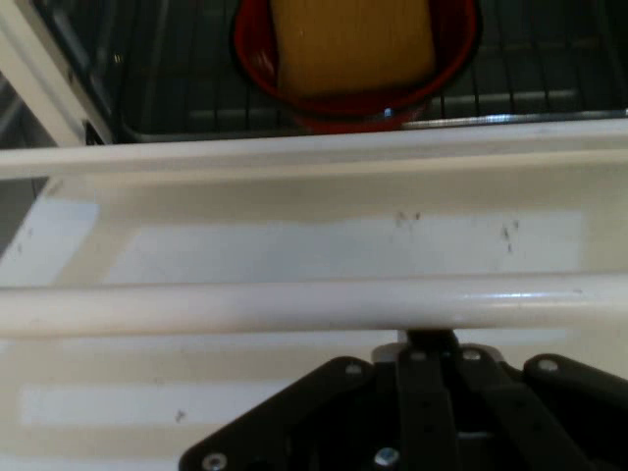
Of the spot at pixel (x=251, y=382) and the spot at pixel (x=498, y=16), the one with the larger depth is the spot at pixel (x=498, y=16).
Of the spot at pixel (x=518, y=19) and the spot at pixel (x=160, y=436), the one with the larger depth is the spot at pixel (x=518, y=19).
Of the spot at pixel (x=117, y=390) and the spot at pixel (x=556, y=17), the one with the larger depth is the spot at pixel (x=556, y=17).
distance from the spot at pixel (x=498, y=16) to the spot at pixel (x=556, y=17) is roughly 4.9 cm
